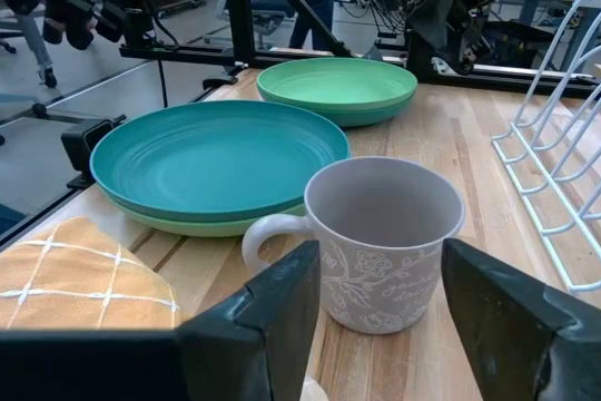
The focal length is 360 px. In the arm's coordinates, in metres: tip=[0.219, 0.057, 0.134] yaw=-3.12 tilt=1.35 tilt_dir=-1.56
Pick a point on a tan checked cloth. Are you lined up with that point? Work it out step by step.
Tan checked cloth: pixel (71, 283)
Spot straight below the gripper: below the image
Offset right in the image: about -0.157 m
Offset up in the image: about 0.055 m
Image right, in the arm's axes = (cos(yaw), sin(yaw)) = (cos(-3.12), sin(-3.12)) = (-1.000, -0.022)
Image up, in the arm's axes = (-sin(yaw), cos(yaw)) = (0.022, -1.000)
Move = offset right * image right + offset up * image up = -0.157 * (-1.000, -0.022) + 0.055 * (0.022, -1.000) = (0.158, -0.052) m
Target = tip + move = (0.219, 0.057) + (0.158, -0.052) = (0.377, 0.005) m
Length of the move = sqrt(0.158^2 + (-0.052)^2) = 0.166 m
Lined up (within 0.02 m)? 0.166 >= 0.02, so no
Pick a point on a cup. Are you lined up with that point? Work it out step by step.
Cup: pixel (385, 209)
Spot straight below the gripper: below the image
Offset right in the image: about 0.026 m
Offset up in the image: about 0.164 m
Image right, in the arm's axes = (cos(yaw), sin(yaw)) = (cos(-3.12), sin(-3.12)) = (-1.000, -0.022)
Image up, in the arm's axes = (-sin(yaw), cos(yaw)) = (0.022, -1.000)
Move = offset right * image right + offset up * image up = 0.026 * (-1.000, -0.022) + 0.164 * (0.022, -1.000) = (-0.022, -0.165) m
Target = tip + move = (0.219, 0.057) + (-0.022, -0.165) = (0.197, -0.108) m
Length of the move = sqrt((-0.022)^2 + (-0.165)^2) = 0.166 m
Lined up (within 0.02 m)? 0.166 >= 0.02, so no
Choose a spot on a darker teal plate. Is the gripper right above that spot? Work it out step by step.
Darker teal plate: pixel (207, 162)
Spot straight below the gripper: below the image
Offset right in the image: about -0.171 m
Offset up in the image: about 0.300 m
Image right, in the arm's axes = (cos(yaw), sin(yaw)) = (cos(-3.12), sin(-3.12)) = (-1.000, -0.022)
Image up, in the arm's axes = (-sin(yaw), cos(yaw)) = (0.022, -1.000)
Move = offset right * image right + offset up * image up = -0.171 * (-1.000, -0.022) + 0.300 * (0.022, -1.000) = (0.178, -0.296) m
Target = tip + move = (0.219, 0.057) + (0.178, -0.296) = (0.397, -0.239) m
Length of the move = sqrt(0.178^2 + (-0.296)^2) = 0.345 m
Lined up (within 0.02 m)? 0.345 >= 0.02, so no
